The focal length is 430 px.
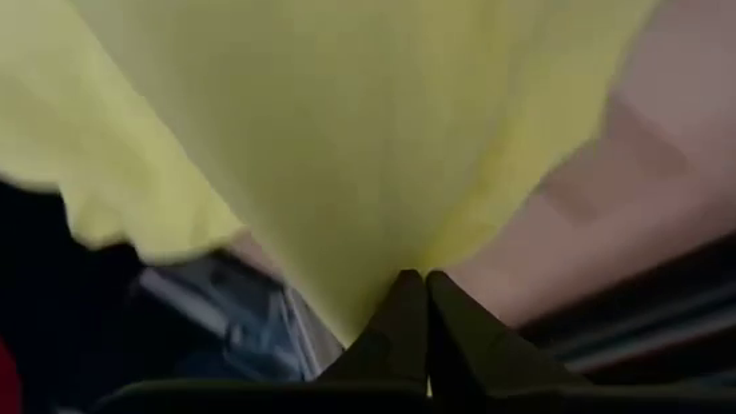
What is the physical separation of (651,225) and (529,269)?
5.3cm

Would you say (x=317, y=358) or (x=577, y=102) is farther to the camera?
(x=317, y=358)

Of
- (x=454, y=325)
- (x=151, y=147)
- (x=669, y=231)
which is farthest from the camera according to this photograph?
(x=151, y=147)

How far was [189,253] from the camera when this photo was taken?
0.769 feet

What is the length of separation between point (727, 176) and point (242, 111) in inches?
6.16

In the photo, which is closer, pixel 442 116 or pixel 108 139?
pixel 442 116

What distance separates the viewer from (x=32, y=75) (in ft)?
0.644

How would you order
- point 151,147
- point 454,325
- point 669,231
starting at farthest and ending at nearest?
point 151,147
point 669,231
point 454,325

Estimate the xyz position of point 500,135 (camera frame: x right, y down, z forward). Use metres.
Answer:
(0.044, -0.024, 0.143)

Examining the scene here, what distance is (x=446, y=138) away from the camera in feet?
0.440

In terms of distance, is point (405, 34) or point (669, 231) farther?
point (669, 231)

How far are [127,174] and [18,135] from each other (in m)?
0.057

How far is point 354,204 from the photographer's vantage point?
12.7 centimetres

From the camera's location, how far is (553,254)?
0.607ft

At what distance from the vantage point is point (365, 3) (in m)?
0.119

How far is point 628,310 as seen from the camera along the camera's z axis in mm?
188

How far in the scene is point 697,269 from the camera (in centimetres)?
16.5

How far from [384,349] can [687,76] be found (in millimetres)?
122

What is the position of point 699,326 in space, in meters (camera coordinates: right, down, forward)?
(0.132, 0.048, 0.168)

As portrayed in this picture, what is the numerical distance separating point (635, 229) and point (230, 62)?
0.509ft

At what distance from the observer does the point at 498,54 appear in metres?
0.128

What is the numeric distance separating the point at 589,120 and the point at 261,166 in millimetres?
105

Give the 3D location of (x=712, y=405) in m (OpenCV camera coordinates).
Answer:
(0.028, 0.016, 0.034)
